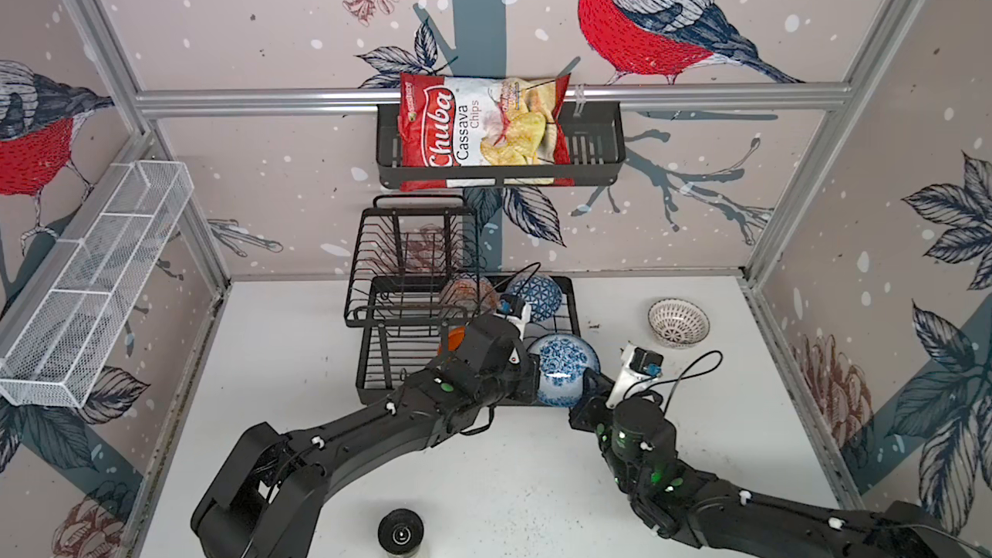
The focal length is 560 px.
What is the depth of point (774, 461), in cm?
95.5
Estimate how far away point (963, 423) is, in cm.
76.0
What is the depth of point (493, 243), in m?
1.241
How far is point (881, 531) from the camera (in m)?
0.478
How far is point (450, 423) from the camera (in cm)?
64.9
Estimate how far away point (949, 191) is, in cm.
77.2
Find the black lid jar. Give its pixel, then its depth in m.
(400, 531), 0.761 m
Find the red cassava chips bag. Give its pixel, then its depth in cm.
(515, 146), 90.6 cm
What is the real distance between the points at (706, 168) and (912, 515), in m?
0.800
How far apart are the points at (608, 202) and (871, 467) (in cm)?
66.6
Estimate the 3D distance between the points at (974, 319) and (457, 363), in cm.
68.2
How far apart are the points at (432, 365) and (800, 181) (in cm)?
86.1
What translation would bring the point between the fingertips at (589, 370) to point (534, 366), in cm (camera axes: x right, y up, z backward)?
-9.6, 1.4, 9.1
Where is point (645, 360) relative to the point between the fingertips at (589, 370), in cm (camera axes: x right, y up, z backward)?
4.1, 2.5, 13.4
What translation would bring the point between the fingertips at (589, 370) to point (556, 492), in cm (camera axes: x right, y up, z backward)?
-4.1, -20.5, -5.9
